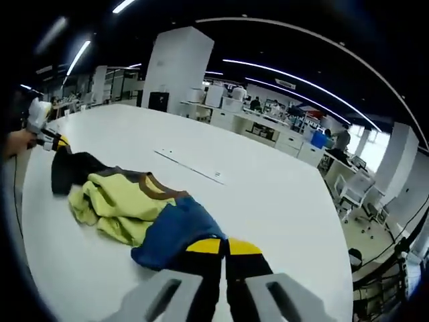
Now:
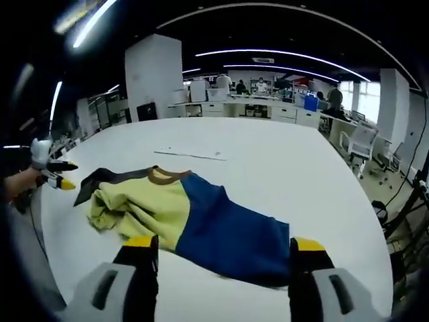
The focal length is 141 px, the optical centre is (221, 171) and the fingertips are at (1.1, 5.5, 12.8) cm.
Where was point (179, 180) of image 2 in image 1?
[173, 198]
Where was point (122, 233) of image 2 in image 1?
[101, 237]
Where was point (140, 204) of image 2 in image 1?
[125, 212]
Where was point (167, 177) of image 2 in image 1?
[160, 191]
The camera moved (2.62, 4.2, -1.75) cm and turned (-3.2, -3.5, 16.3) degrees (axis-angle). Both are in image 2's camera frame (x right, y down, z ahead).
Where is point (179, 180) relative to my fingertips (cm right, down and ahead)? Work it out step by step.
In image 1: (173, 198)
Lens distortion: too large to triangulate
Depth by eye: about 32.8 cm
Right of the camera: about -10.1 cm
Down from the camera: about 2.0 cm
Offset = (right, down, depth) - fingertips = (-10.1, 2.0, 32.8) - (1.1, 5.5, 12.8) = (-11.2, -3.5, 20.0) cm
Would the fingertips close on that exact spot? no
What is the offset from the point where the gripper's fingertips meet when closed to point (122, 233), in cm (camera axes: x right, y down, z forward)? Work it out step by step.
In image 1: (101, 237)
Lens distortion: too large to triangulate
Depth by eye: about 19.4 cm
Right of the camera: about -18.2 cm
Down from the camera: about 11.4 cm
Offset = (right, down, depth) - fingertips = (-18.2, 11.4, 19.4) - (1.1, 5.5, 12.8) = (-19.3, 5.9, 6.6) cm
Would the fingertips close on that exact spot? no
